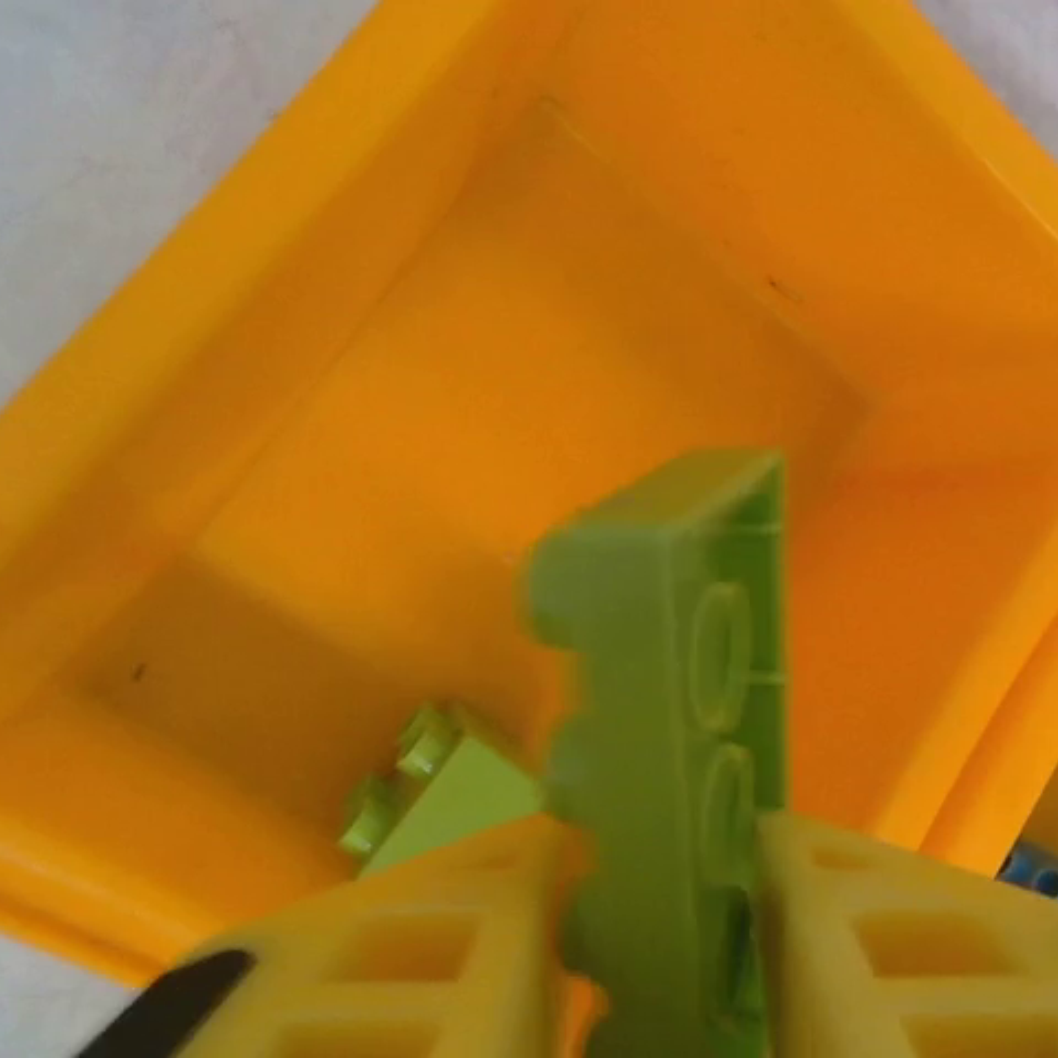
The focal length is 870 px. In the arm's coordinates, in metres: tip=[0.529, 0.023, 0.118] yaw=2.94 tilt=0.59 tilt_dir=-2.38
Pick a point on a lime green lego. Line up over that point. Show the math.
Lime green lego: pixel (671, 730)
Where the gripper would land: (664, 859)
Error right in the image ≈ -0.009 m
Error up in the image ≈ 0.019 m
Image right, in the arm's axes = (cos(yaw), sin(yaw)) = (cos(2.94), sin(2.94)) = (-0.980, 0.200)
Image up, in the arm's axes = (-sin(yaw), cos(yaw)) = (-0.200, -0.980)
Move = error right · image right + error up · image up = -0.009 · (-0.980, 0.200) + 0.019 · (-0.200, -0.980) = (0.005, -0.020) m
Target = tip + move = (0.529, 0.023) + (0.005, -0.020) = (0.534, 0.003) m
Distance to move = √(0.005² + (-0.020)²) = 0.021 m
Lined up already (within 0.02 m)? 0.021 ≥ 0.02, so no
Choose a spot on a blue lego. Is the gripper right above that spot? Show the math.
Blue lego: pixel (1056, 880)
Where the gripper would land: (664, 859)
Error right in the image ≈ 0.120 m
Error up in the image ≈ -0.043 m
Image right, in the arm's axes = (cos(yaw), sin(yaw)) = (cos(2.94), sin(2.94)) = (-0.980, 0.200)
Image up, in the arm's axes = (-sin(yaw), cos(yaw)) = (-0.200, -0.980)
Move = error right · image right + error up · image up = 0.120 · (-0.980, 0.200) + (-0.043) · (-0.200, -0.980) = (-0.109, 0.066) m
Target = tip + move = (0.529, 0.023) + (-0.109, 0.066) = (0.420, 0.089) m
Distance to move = √((-0.109)² + 0.066²) = 0.127 m
Lined up (within 0.02 m)? 0.127 ≥ 0.02, so no
